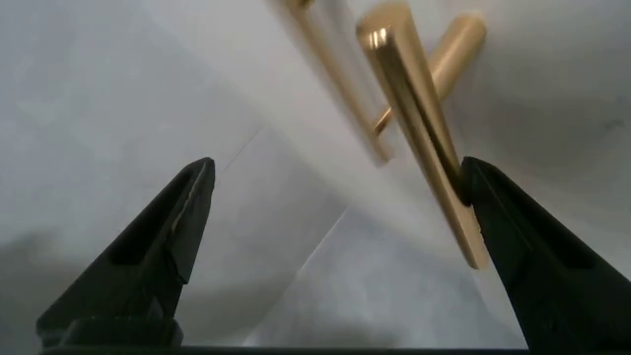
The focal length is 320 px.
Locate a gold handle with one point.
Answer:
(419,128)

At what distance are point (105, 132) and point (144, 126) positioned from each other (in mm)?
50

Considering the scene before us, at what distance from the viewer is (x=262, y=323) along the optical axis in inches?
34.35

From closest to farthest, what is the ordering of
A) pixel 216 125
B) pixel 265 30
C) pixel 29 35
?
pixel 265 30 < pixel 29 35 < pixel 216 125

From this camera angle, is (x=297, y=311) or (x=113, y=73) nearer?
(x=113, y=73)

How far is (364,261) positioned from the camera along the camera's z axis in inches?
31.41

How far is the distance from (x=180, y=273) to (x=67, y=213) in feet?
1.678

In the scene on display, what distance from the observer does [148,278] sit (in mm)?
73

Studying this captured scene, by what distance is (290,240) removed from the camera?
0.793m

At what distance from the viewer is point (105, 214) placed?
50.9cm

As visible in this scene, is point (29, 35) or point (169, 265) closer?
point (169, 265)

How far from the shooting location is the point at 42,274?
50.1 centimetres

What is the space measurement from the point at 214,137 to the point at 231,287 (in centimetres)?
39.2

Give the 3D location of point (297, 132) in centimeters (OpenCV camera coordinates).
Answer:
(-2.9, -6.9, 50.3)

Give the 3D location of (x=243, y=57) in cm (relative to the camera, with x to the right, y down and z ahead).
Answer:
(-7.8, -12.8, 34.6)

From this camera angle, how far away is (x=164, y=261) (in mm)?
81

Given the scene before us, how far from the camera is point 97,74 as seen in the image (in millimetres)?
407

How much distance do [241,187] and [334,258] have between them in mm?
348
